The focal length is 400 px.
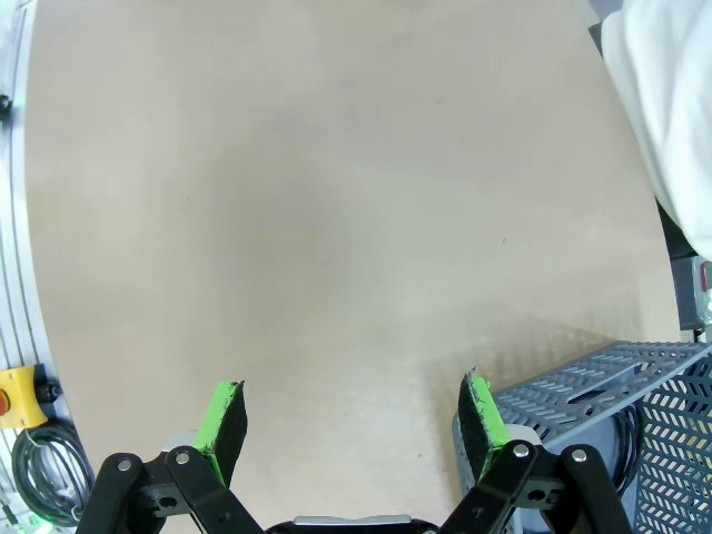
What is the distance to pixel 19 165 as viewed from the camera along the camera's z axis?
393 millimetres

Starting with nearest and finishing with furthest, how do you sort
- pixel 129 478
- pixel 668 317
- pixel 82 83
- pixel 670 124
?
pixel 129 478 → pixel 82 83 → pixel 670 124 → pixel 668 317

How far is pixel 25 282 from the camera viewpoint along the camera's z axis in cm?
39.1

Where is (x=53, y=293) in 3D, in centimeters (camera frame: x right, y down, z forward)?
(-25.3, 1.3, 27.0)

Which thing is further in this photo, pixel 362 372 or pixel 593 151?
pixel 593 151

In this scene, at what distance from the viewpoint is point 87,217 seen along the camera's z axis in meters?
0.275

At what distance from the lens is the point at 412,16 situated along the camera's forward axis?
12.39 inches

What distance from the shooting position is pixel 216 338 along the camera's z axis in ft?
0.938

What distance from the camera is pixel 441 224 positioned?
1.016 ft

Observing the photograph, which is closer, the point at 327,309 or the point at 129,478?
the point at 129,478

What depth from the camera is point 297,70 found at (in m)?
0.300

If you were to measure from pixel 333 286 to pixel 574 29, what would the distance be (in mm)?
385

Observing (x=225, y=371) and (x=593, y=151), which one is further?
(x=593, y=151)

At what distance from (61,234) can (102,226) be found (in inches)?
1.72

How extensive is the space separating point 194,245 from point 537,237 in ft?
0.918

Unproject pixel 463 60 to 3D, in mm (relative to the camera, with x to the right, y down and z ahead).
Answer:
(97, -195, 319)

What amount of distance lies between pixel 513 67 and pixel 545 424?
310 millimetres

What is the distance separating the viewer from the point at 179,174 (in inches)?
11.27

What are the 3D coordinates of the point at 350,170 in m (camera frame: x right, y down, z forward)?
(-0.004, -0.082, 0.302)

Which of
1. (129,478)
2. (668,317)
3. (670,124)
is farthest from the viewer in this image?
(668,317)

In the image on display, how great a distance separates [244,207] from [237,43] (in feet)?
0.487

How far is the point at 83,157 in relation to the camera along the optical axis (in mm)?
276

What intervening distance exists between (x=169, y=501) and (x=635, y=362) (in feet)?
1.005
